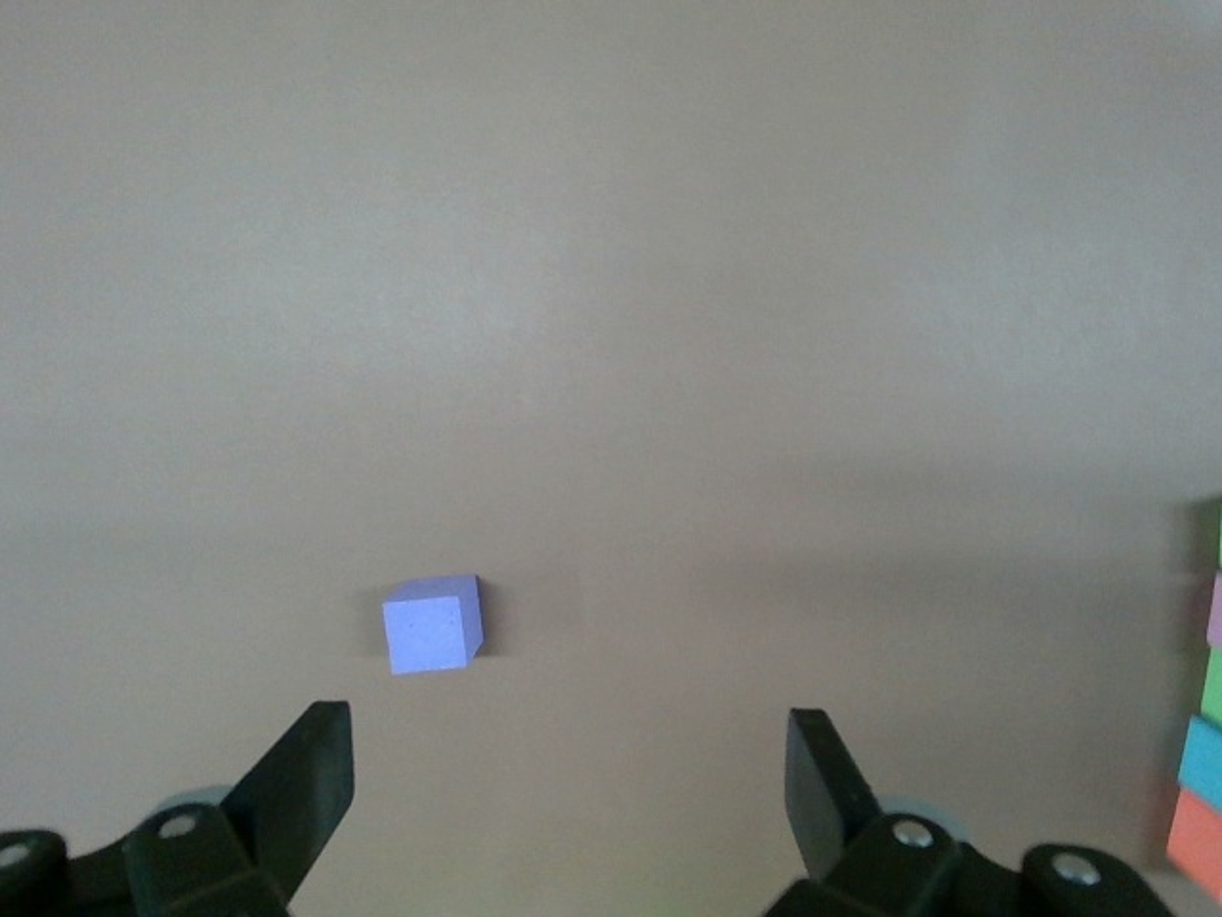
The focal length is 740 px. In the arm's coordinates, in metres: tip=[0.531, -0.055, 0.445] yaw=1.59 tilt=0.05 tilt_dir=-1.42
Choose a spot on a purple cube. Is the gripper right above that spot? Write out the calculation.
Purple cube: pixel (434, 629)
Spot straight below the gripper: (630, 491)
Gap right in the image ~ -0.152 m
Gap up in the image ~ -0.098 m
Image right, in the arm's axes = (cos(yaw), sin(yaw)) = (cos(1.59), sin(1.59)) = (-0.019, 1.000)
Image up, in the arm's axes = (-sin(yaw), cos(yaw)) = (-1.000, -0.019)
Move = gap right * image right + gap up * image up = -0.152 * (-0.019, 1.000) + (-0.098) * (-1.000, -0.019) = (0.101, -0.150) m
Goal = tip + move = (0.531, -0.055) + (0.101, -0.150) = (0.632, -0.205) m
Distance to move = sqrt(0.101**2 + (-0.150)**2) = 0.181 m
Lined up (within 0.02 m)? 0.181 >= 0.02, so no
